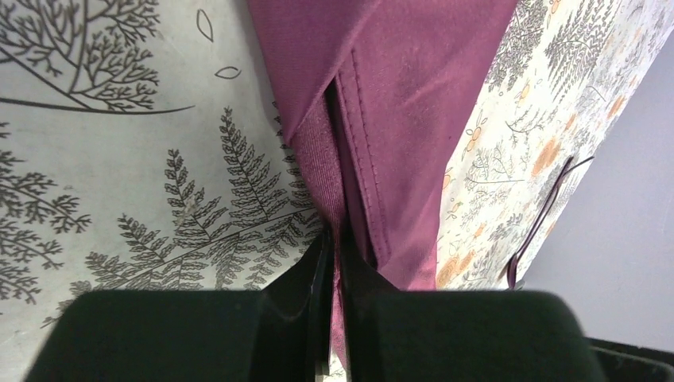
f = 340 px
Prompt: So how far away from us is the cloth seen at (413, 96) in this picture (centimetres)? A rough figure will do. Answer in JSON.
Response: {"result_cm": 14}

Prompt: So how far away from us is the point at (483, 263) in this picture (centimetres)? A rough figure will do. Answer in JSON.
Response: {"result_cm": 40}

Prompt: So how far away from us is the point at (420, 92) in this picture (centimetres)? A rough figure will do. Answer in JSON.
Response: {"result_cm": 14}

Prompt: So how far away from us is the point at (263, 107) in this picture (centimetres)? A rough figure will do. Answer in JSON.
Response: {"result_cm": 10}

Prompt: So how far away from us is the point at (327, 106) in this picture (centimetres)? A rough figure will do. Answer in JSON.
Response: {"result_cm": 11}

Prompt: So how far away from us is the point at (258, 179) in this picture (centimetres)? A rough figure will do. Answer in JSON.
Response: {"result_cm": 11}

